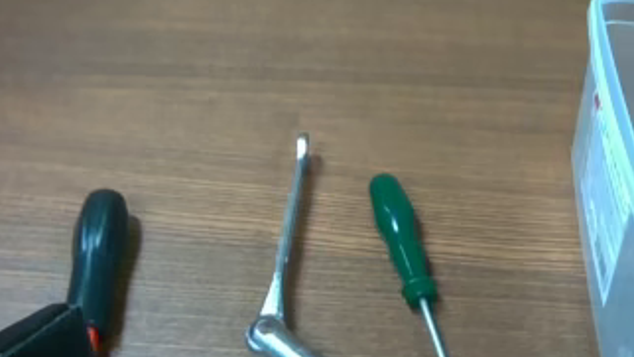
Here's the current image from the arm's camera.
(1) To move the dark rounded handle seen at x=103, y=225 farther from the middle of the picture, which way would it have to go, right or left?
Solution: Left
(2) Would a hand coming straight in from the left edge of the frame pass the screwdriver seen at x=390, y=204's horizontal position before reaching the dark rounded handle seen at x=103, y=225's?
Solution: No
